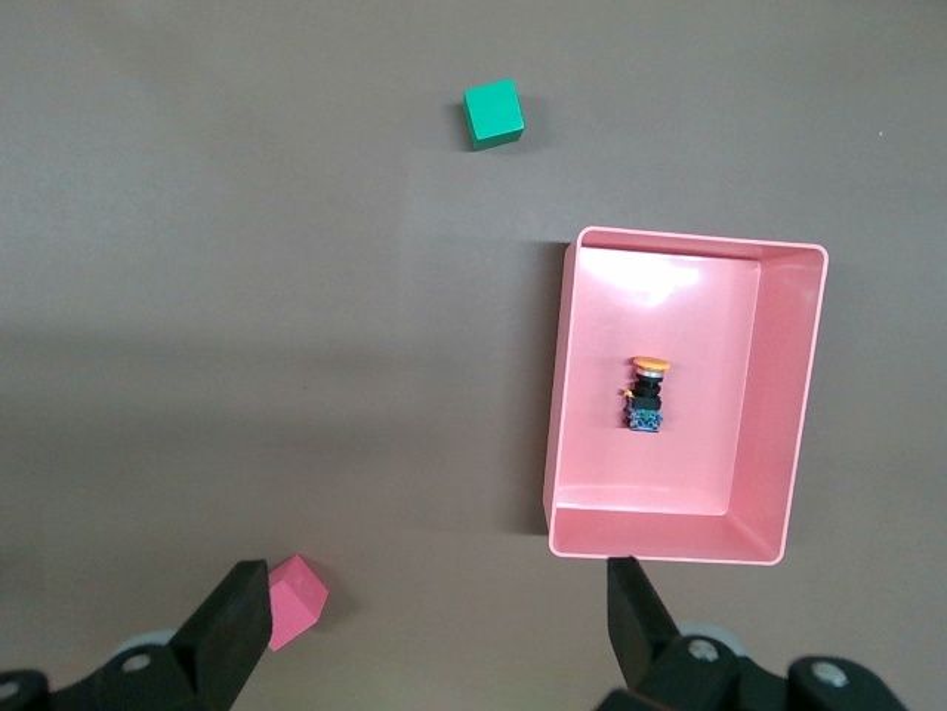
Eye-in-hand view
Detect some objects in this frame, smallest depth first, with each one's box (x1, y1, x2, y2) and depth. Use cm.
1. green cube: [465, 79, 525, 151]; 56.0 cm
2. pink cube: [269, 555, 328, 650]; 60.8 cm
3. small toy figure: [624, 357, 670, 433]; 62.9 cm
4. pink plastic bin: [545, 227, 827, 564]; 64.5 cm

